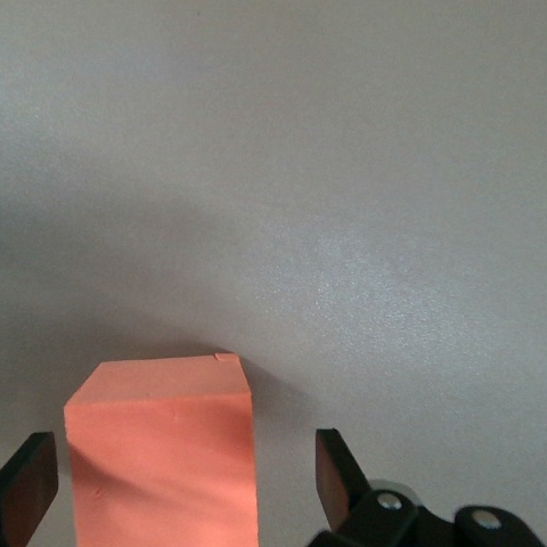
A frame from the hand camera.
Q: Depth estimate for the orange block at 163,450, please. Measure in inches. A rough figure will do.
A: 6
